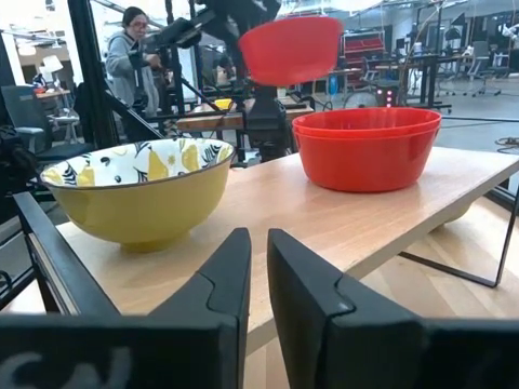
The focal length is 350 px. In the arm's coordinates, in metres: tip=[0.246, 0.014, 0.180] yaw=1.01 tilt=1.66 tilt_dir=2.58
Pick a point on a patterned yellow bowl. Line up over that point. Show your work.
Patterned yellow bowl: pixel (136, 190)
Spot straight below the gripper: (267, 374)
Offset right in the picture ~ -0.053 m
Offset up in the picture ~ 0.064 m
Picture right, in the arm's axes = (cos(yaw), sin(yaw)) = (cos(1.01), sin(1.01)) = (0.532, 0.847)
Picture up, in the arm's axes = (-sin(yaw), cos(yaw)) = (-0.847, 0.532)
Move = offset right * picture right + offset up * picture up = -0.053 * (0.532, 0.847) + 0.064 * (-0.847, 0.532) = (-0.082, -0.011) m
Target = tip + move = (0.246, 0.014) + (-0.082, -0.011) = (0.164, 0.003) m
Length of the move = sqrt((-0.082)**2 + (-0.011)**2) = 0.083 m
Lined up to begin with (within 0.02 m)? 0.083 >= 0.02, so no
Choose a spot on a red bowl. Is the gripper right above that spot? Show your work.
Red bowl: pixel (350, 165)
Spot straight below the gripper: (267, 374)
Offset right in the picture ~ 0.085 m
Offset up in the picture ~ 0.168 m
Picture right, in the arm's axes = (cos(yaw), sin(yaw)) = (cos(1.01), sin(1.01)) = (0.532, 0.847)
Picture up, in the arm's axes = (-sin(yaw), cos(yaw)) = (-0.847, 0.532)
Move = offset right * picture right + offset up * picture up = 0.085 * (0.532, 0.847) + 0.168 * (-0.847, 0.532) = (-0.097, 0.161) m
Target = tip + move = (0.246, 0.014) + (-0.097, 0.161) = (0.149, 0.175) m
Length of the move = sqrt((-0.097)**2 + 0.161**2) = 0.188 m
Lined up (within 0.02 m)? 0.188 >= 0.02, so no
